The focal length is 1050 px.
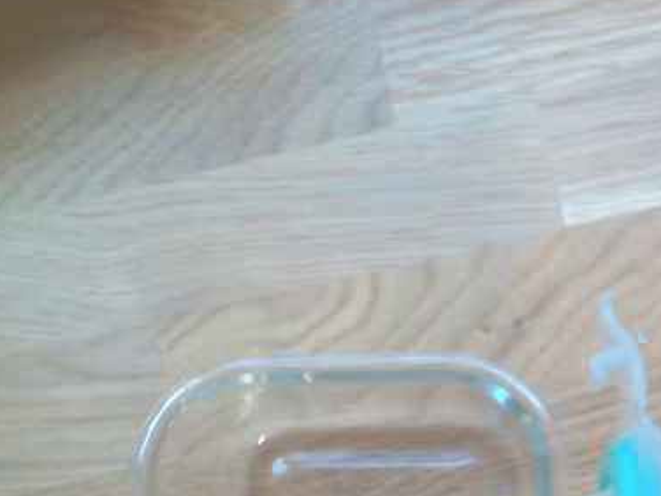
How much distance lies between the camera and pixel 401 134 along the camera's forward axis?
38.0 centimetres

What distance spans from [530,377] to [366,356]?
0.187ft

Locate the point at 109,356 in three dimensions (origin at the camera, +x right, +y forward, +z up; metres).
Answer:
(-0.079, 0.387, -0.039)

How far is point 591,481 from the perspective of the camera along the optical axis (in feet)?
1.10

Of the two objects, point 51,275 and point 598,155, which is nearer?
point 598,155

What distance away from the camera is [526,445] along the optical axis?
34.3 centimetres

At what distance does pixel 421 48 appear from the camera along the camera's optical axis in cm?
38.6

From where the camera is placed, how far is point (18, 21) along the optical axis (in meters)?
0.43

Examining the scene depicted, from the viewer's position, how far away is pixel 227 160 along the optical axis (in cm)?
39.4

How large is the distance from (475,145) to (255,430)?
12.6cm

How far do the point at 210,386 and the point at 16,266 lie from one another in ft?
0.29

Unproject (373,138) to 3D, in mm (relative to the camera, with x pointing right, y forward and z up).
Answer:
(16, 382, 39)

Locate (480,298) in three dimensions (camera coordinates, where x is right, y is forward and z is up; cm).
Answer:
(5.2, 35.9, -1.7)

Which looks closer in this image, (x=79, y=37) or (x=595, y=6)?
(x=595, y=6)

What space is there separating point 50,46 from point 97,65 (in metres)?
0.02

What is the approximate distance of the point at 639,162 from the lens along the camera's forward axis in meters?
0.36

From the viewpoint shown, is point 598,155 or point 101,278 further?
point 101,278

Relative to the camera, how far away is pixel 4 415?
391 mm

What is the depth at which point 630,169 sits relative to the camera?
1.172 ft

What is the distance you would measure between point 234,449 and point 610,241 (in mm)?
148
